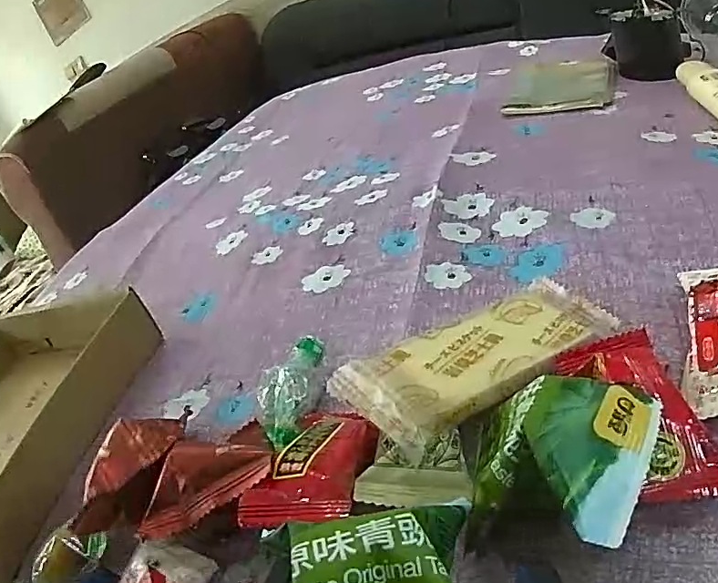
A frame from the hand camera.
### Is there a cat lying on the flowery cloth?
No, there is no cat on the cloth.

### Where along the depth axis is the point at (x=664, y=259), counting from the camera? In cm, please. Tell me briefly.
20.7 cm from the camera.

### Need depth of the point at (x=651, y=193) from the camera. In cm, please. Tell me briefly.
About 24.9 cm from the camera.

### When you look at this photo, can you tell me which of the two, the point at (x=85, y=455) or the point at (x=94, y=290), is positioned farther away from the camera that took it? Tell me briefly.
The point at (x=94, y=290), it's more distant.

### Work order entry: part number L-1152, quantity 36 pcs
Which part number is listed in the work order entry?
The part number listed is L-1152.

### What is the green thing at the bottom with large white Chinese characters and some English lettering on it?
It is a green snack packet.

### Which lies at the greater depth: the point at (x=336, y=531) or the cream biscuit packet near (x=472, y=365)? Tell me briefly.
The cream biscuit packet near (x=472, y=365) lies farther out.

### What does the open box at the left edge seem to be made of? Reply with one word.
Cardboard

